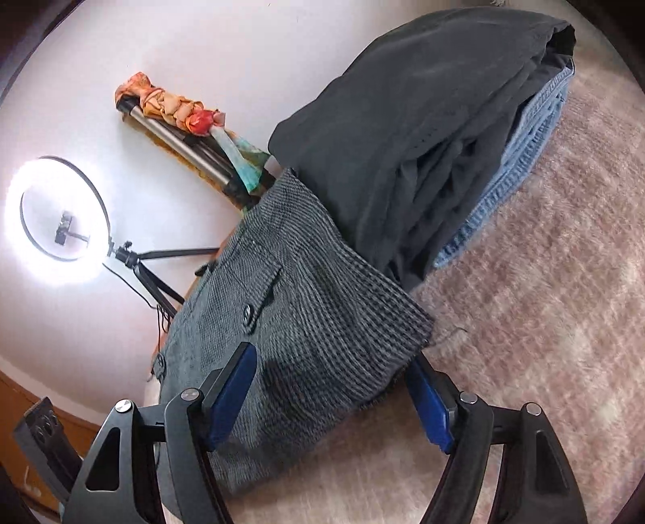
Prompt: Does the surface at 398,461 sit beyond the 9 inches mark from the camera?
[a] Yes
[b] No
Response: b

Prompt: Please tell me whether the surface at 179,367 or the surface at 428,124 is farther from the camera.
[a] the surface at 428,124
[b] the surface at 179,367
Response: b

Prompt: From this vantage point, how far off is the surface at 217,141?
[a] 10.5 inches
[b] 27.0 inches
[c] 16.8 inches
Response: a

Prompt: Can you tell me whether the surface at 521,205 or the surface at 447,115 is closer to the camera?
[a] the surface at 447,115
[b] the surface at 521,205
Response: a

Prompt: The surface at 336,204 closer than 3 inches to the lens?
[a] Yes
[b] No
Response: b

